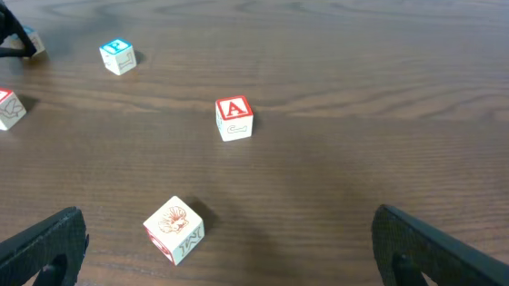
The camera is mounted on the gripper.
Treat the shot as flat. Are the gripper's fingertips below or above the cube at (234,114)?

below

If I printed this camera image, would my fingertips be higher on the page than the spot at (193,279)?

yep

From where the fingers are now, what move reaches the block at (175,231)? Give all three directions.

left: 34 millimeters, down: 80 millimeters and forward: 79 millimeters

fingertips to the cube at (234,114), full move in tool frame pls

right: 8 millimeters, down: 39 millimeters and forward: 184 millimeters

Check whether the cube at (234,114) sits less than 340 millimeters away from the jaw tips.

yep

